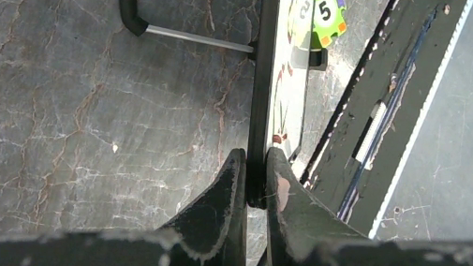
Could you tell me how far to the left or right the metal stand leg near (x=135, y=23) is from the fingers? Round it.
0.08 metres left.
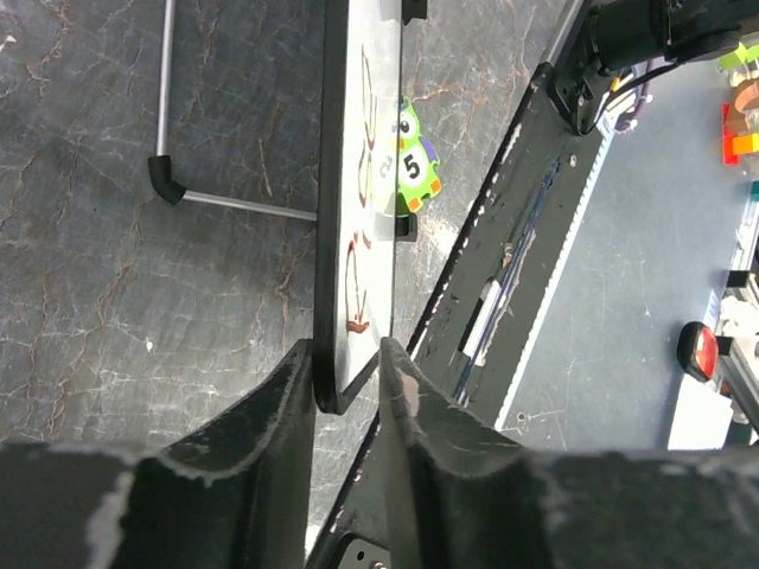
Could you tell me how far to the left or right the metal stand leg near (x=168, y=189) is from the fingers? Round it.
0.09 metres left.
